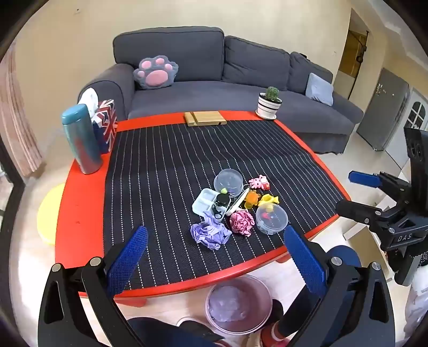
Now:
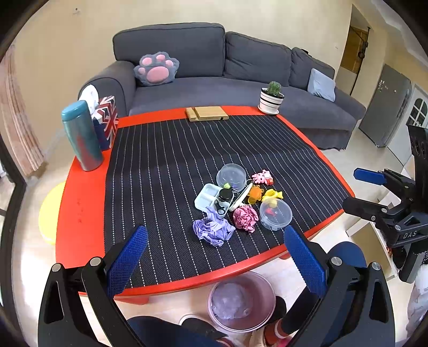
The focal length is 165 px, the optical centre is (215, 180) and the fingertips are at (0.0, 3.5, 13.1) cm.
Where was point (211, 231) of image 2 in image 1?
[208, 235]
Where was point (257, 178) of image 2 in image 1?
[254, 183]
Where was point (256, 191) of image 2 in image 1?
[252, 196]
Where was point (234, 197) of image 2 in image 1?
[231, 201]
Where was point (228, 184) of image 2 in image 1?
[225, 189]
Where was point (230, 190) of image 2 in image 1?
[227, 195]
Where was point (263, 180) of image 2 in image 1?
[259, 185]
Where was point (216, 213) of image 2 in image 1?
[213, 217]
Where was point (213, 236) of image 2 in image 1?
[210, 240]
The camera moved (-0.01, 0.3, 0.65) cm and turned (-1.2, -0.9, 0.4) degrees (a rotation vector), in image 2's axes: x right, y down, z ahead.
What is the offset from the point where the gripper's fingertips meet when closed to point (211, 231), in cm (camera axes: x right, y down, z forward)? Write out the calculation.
Same point in image 1: (208, 235)
Lens distortion: small
Without the rotation = (208, 235) rotated by (1.2, 0.9, -0.4) degrees = (211, 231)
Shift in x = 211 - 211 = 0 px, too small to triangulate
Estimated depth ≈ 22.1 cm
Right of the camera ≈ -0.6 cm
Down from the camera ≈ 7.1 cm
From the fingertips = (right, down, depth) - fingertips = (-0.6, 7.1, 22.1) - (0.0, 3.5, 13.1) = (-0.6, 3.6, 9.0) cm
Between the fingers? no
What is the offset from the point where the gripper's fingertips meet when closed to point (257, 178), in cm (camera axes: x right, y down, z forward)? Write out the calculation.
Same point in image 1: (254, 183)
Lens distortion: small
Without the rotation = (254, 183) rotated by (1.2, 0.9, -0.4) degrees = (257, 179)
Shift in y = 179 - 178 = 1 px, too small to triangulate
Estimated depth ≈ 33.2 cm
Right of the camera ≈ 8.7 cm
Down from the camera ≈ -0.5 cm
From the fingertips = (right, down, depth) - fingertips = (8.7, -0.5, 33.2) - (0.0, 3.5, 13.1) = (8.7, -4.0, 20.1) cm
Between the fingers? no
